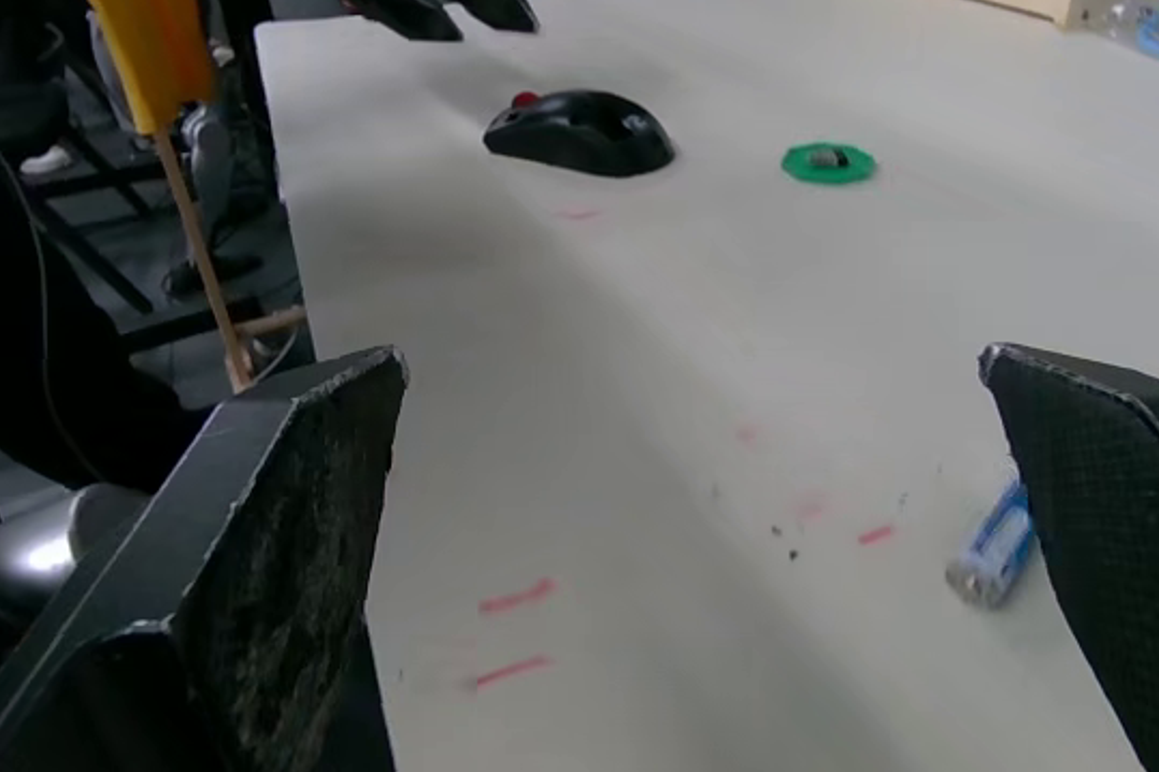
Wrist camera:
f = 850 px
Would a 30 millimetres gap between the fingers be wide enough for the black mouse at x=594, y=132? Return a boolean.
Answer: False
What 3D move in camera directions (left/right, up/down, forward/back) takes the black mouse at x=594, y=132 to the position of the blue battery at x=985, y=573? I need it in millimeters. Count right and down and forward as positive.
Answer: [102, 157, -234]
